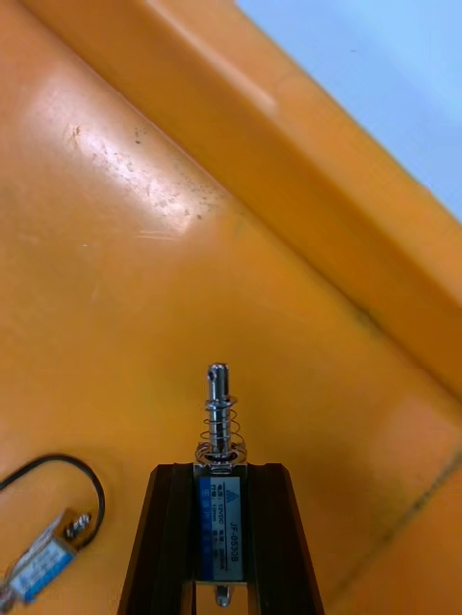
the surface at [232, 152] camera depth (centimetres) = 12.2
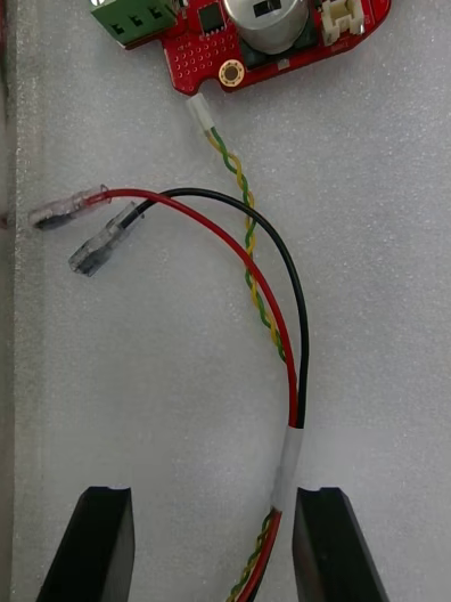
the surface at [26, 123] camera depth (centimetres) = 11.6
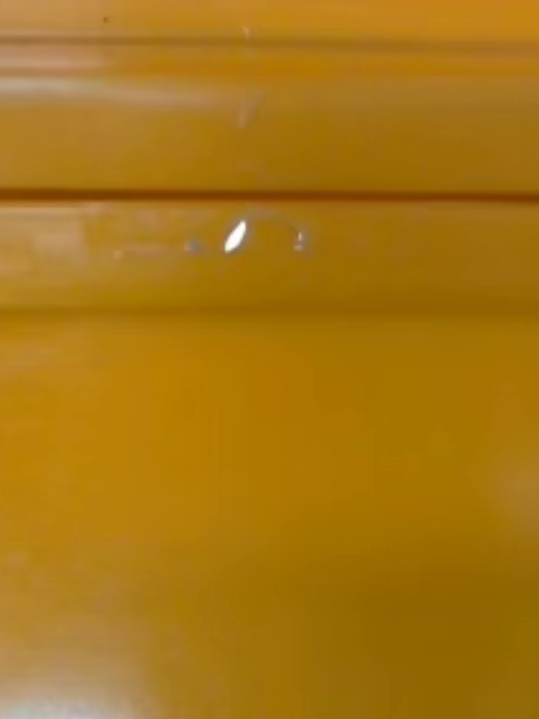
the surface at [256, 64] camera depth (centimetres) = 19.7
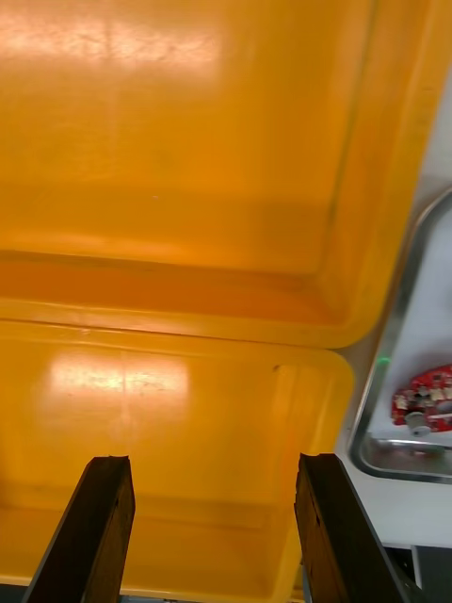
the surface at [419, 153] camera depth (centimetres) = 17.6
